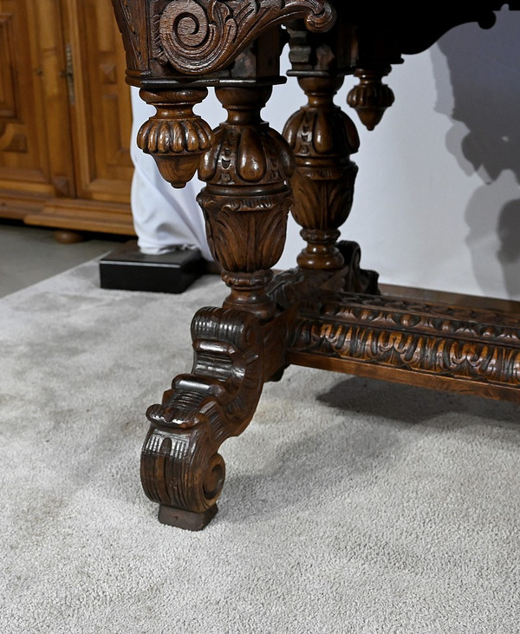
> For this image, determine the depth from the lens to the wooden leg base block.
1.80 m
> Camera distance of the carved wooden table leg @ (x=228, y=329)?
1.90 m
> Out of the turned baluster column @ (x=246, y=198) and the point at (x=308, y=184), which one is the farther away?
the point at (x=308, y=184)
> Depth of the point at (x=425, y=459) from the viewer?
1.99 m
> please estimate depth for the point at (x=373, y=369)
1.99 m
